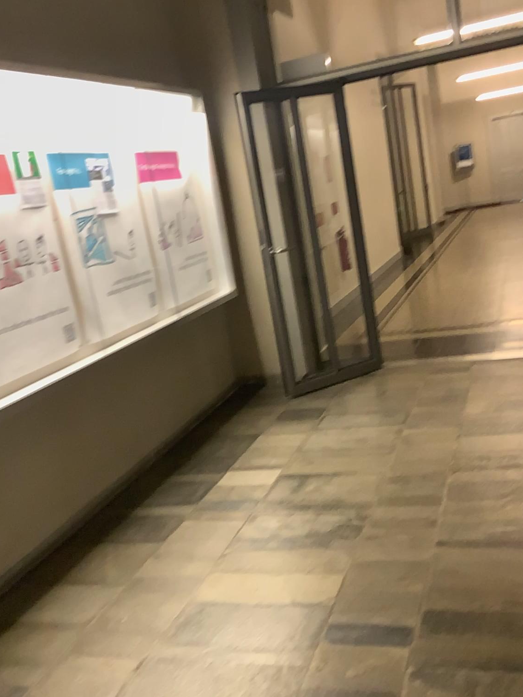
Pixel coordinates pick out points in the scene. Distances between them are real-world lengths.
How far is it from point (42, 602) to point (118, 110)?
2.60m

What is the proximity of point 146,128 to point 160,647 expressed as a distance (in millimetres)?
2987

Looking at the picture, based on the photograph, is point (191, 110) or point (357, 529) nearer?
point (357, 529)

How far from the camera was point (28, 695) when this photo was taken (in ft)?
8.01

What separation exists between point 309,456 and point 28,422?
59.3 inches

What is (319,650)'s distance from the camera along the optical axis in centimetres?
239

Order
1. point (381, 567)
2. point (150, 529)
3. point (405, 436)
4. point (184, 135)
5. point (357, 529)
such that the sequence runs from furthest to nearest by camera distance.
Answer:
point (184, 135)
point (405, 436)
point (150, 529)
point (357, 529)
point (381, 567)

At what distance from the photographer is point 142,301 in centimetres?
430

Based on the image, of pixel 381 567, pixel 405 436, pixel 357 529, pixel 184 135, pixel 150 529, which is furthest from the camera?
pixel 184 135

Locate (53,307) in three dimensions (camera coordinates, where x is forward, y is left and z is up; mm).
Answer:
(3525, 991, 193)

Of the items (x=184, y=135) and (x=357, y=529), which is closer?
(x=357, y=529)

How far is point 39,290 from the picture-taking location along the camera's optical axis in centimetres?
343

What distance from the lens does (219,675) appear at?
2367 mm

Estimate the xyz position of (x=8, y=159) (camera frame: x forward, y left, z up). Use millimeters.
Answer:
(3316, 1138, 851)

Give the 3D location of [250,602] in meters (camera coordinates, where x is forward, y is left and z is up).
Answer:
(2.75, 0.04, -0.94)

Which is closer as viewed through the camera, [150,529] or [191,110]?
[150,529]

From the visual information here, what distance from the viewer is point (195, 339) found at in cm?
478

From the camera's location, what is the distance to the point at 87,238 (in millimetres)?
3821

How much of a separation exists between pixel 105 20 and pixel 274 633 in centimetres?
340

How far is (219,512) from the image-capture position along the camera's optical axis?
3559 mm

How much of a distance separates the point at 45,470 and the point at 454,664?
2066 mm

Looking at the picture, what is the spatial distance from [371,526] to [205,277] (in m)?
2.32

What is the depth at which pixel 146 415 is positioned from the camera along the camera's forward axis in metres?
4.35
